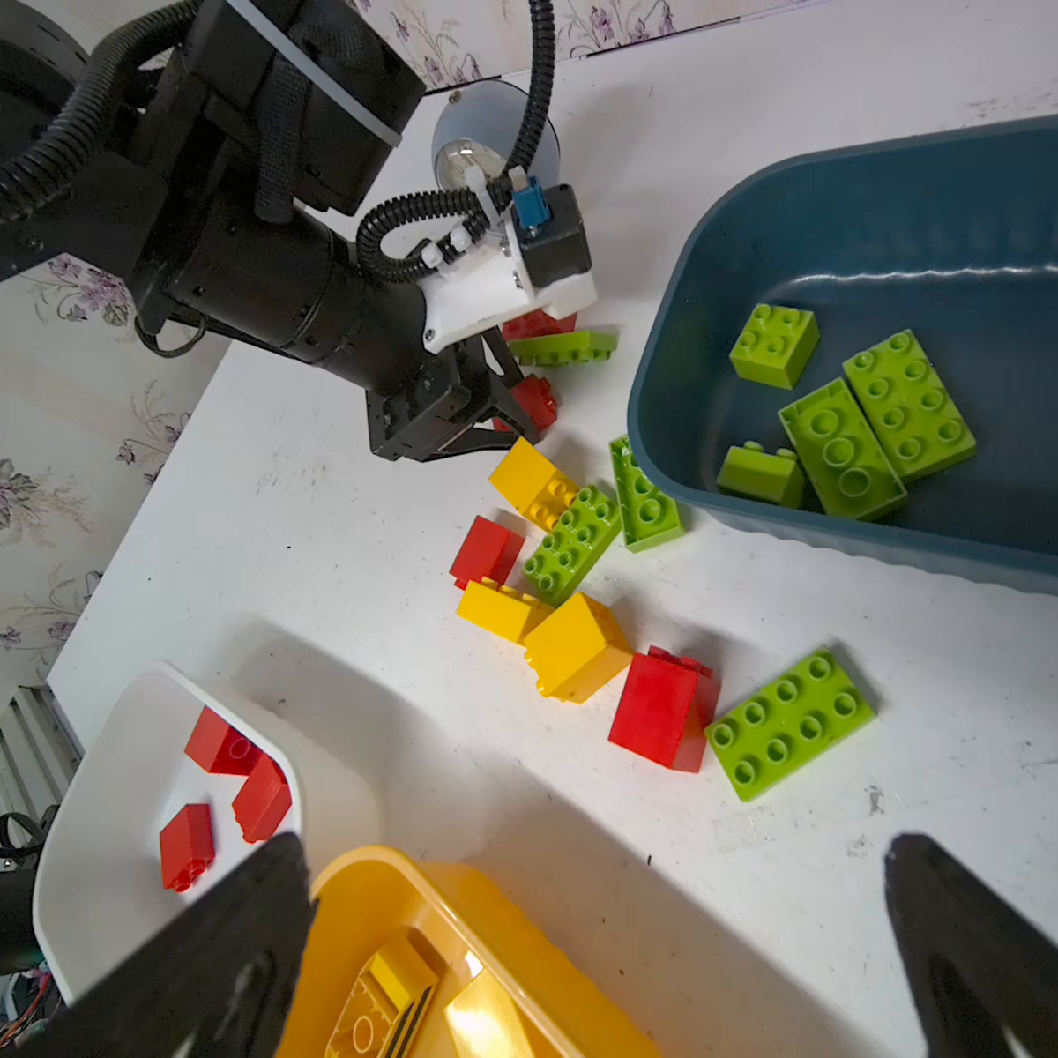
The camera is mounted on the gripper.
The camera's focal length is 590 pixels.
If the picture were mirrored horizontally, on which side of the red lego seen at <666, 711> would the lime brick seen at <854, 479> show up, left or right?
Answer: left
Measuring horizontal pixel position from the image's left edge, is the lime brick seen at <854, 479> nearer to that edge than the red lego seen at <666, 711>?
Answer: no
